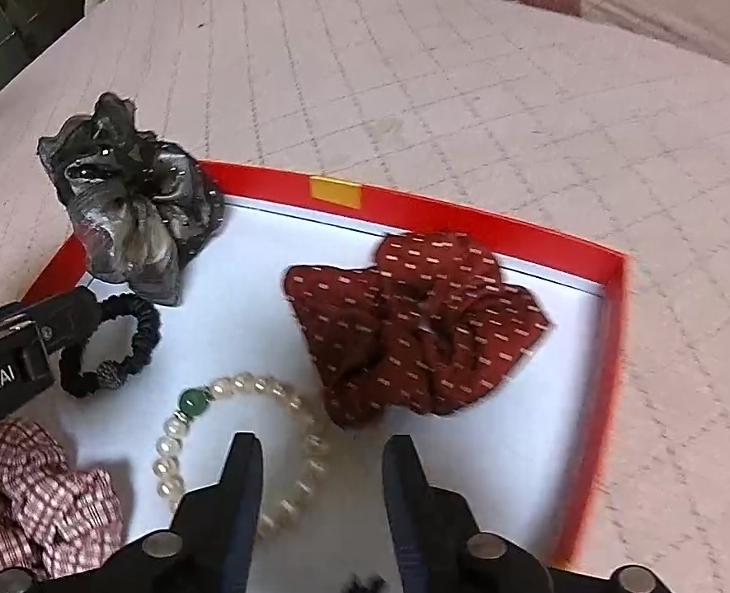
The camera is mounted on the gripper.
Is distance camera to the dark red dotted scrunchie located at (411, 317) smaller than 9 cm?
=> No.
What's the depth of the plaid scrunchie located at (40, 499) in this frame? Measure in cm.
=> Maybe 15.2 cm.
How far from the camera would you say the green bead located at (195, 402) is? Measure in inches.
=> Close to 7.7 in.
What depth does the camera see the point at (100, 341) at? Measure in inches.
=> Roughly 8.9 in from the viewpoint.
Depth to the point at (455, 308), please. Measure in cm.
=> Roughly 18.8 cm from the viewpoint.
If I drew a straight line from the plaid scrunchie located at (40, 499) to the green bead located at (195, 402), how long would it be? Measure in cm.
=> approx 7.6 cm
